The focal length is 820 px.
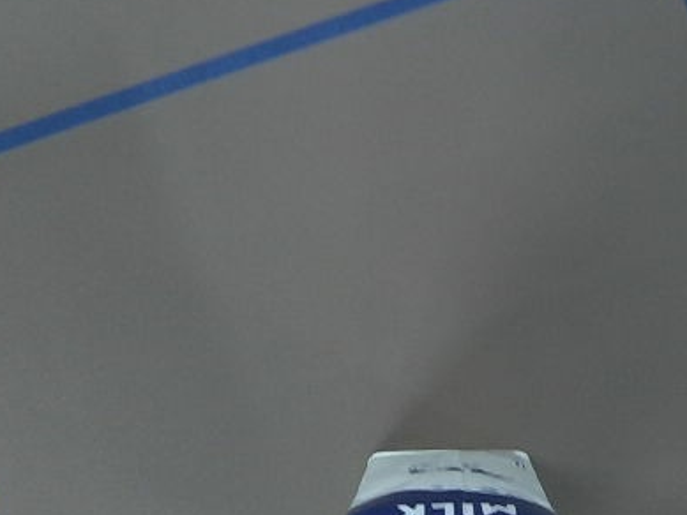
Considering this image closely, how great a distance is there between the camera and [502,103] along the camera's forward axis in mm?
392

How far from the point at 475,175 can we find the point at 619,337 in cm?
10.3

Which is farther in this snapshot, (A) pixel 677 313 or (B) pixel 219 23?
(B) pixel 219 23

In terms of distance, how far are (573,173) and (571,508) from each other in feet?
0.522

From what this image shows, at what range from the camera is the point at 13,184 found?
414 mm

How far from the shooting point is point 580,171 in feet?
1.266

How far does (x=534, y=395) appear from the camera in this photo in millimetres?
380

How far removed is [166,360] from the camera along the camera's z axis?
0.400 meters

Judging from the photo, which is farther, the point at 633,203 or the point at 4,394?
the point at 4,394

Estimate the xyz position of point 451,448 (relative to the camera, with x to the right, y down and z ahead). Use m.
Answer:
(0.051, 0.090, 0.382)

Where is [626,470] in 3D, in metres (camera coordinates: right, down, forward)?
(0.132, 0.100, 0.373)

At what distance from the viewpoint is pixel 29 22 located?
1.377ft

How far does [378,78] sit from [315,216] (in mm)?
73

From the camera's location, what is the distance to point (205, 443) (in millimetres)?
395

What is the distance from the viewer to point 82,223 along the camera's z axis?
0.409 metres

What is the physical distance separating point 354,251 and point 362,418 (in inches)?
3.14

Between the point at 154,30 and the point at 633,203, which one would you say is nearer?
the point at 633,203

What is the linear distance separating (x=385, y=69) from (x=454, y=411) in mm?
168

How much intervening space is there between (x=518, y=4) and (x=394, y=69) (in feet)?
0.224

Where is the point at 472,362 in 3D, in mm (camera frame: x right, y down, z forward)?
(61, 50, 384)

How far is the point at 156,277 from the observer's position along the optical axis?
40.4 centimetres
